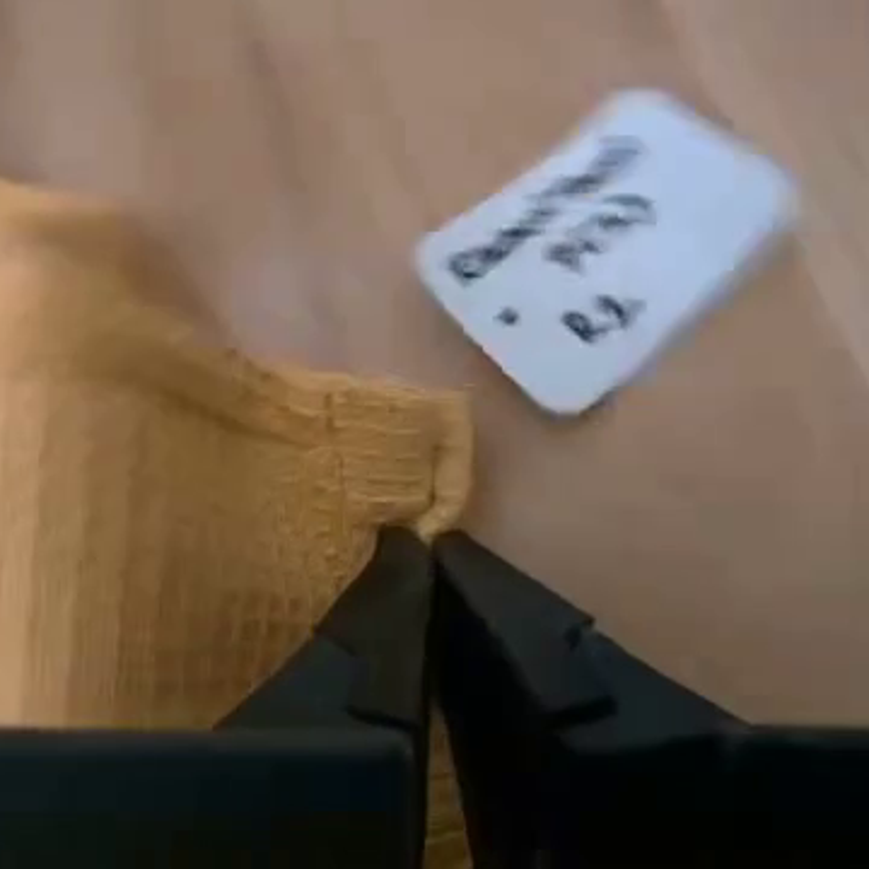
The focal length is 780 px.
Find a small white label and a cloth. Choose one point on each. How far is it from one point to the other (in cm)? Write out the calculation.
Small white label: pixel (585, 264), depth ≈ 12.5 cm
Cloth: pixel (124, 474), depth ≈ 11.2 cm
Difference in the image plane ≈ 7.7 cm
Depth difference = 12.5 − 11.2 = 1.3 cm
Distance = √(difference in the image plane² + depth difference²) = √(7.7² + 1.3²) = 7.8 cm
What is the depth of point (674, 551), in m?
0.110
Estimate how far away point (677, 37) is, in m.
0.132
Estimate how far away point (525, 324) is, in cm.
12.5
